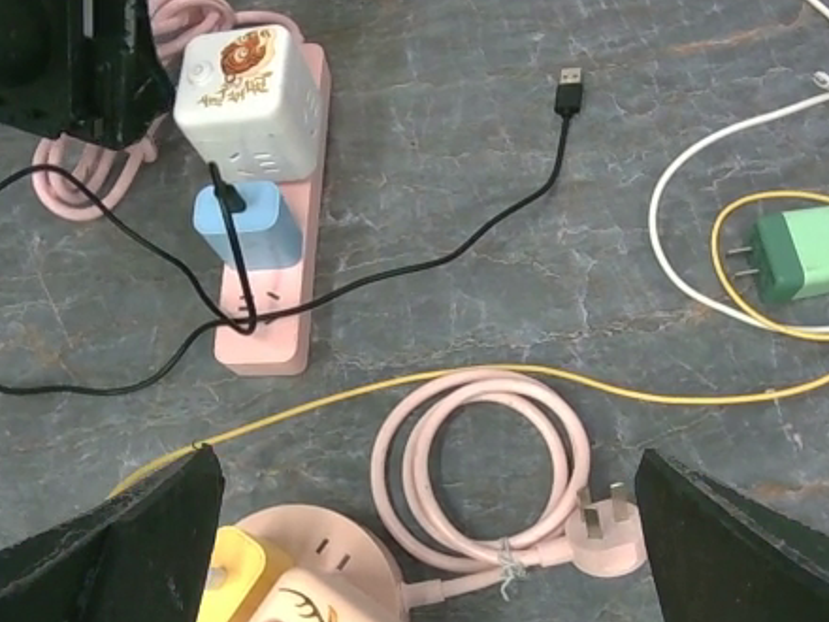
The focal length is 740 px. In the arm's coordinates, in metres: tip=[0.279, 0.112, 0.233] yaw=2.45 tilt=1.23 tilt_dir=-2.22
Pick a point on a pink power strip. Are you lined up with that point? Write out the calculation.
Pink power strip: at (276, 349)
Spot straight below the gripper: (489, 569)
Gap right in the picture ≈ -0.103 m
Gap up in the picture ≈ 0.109 m
Picture right, in the arm's axes = (cos(yaw), sin(yaw)) = (cos(2.45), sin(2.45)) = (-0.770, 0.638)
Picture up, in the arm's axes = (-sin(yaw), cos(yaw)) = (-0.638, -0.770)
Move = gap right × picture right + gap up × picture up = -0.103 × (-0.770, 0.638) + 0.109 × (-0.638, -0.770) = (0.010, -0.150) m
Target = tip + move = (0.279, 0.112) + (0.010, -0.150) = (0.289, -0.038) m
Distance to move = √(0.010² + (-0.150)²) = 0.150 m
Lined up (within 0.02 m)? 0.150 ≥ 0.02, so no
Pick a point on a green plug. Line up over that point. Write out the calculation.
Green plug: at (807, 255)
Spot straight below the gripper: (489, 569)
Gap right in the picture ≈ 0.162 m
Gap up in the picture ≈ 0.145 m
Picture right, in the arm's axes = (cos(yaw), sin(yaw)) = (cos(2.45), sin(2.45)) = (-0.770, 0.638)
Picture up, in the arm's axes = (-sin(yaw), cos(yaw)) = (-0.638, -0.770)
Move = gap right × picture right + gap up × picture up = 0.162 × (-0.770, 0.638) + 0.145 × (-0.638, -0.770) = (-0.217, -0.008) m
Target = tip + move = (0.279, 0.112) + (-0.217, -0.008) = (0.062, 0.104) m
Distance to move = √((-0.217)² + (-0.008)²) = 0.217 m
Already lined up (within 0.02 m)? 0.217 ≥ 0.02, so no
